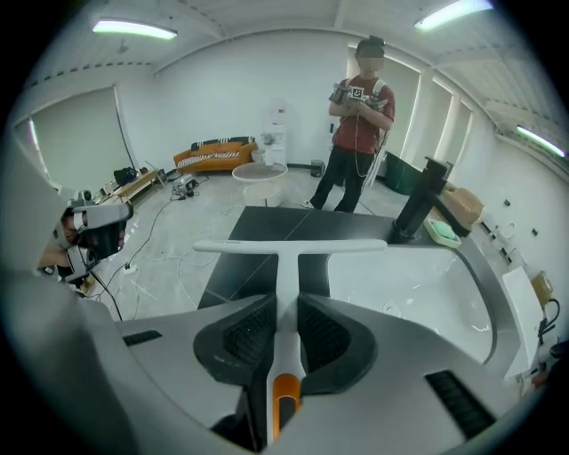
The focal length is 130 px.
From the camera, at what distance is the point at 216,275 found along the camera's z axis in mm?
203

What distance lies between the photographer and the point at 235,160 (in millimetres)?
2147

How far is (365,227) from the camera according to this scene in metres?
0.298

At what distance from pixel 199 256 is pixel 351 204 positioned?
1.529 meters

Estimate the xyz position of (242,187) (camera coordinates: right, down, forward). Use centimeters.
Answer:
(-72.5, -65.1, 206.7)

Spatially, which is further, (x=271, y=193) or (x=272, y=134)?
(x=271, y=193)

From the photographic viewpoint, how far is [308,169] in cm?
275.0

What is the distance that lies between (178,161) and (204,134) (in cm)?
84.8

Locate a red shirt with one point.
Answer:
[355,137]

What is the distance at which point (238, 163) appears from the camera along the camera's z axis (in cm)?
218.5

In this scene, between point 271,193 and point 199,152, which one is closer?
point 271,193

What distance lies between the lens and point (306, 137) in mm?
2332

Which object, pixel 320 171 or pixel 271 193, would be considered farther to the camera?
pixel 320 171

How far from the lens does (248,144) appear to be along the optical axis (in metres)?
2.271

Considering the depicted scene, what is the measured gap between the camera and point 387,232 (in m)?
0.281

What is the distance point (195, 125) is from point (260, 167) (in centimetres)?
244.0

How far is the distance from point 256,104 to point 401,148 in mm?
3144

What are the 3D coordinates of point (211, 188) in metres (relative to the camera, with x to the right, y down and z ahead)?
(-1.301, -0.673, 2.077)

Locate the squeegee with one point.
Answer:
(289, 252)
